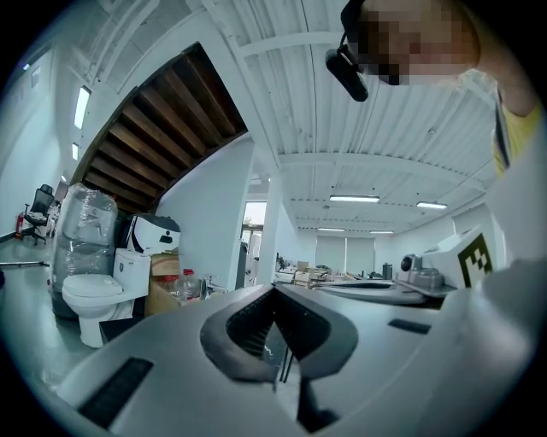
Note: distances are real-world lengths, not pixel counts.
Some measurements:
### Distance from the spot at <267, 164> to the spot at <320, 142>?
98.1 centimetres or so.

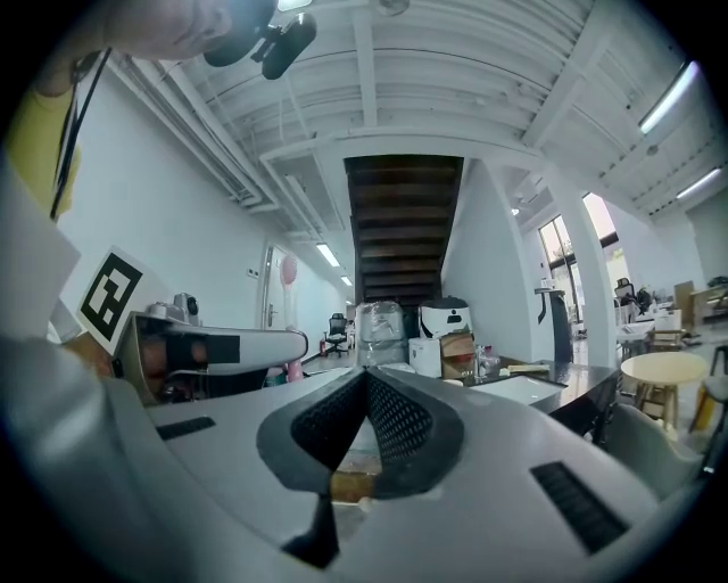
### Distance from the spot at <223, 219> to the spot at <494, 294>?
297.6 centimetres or so.

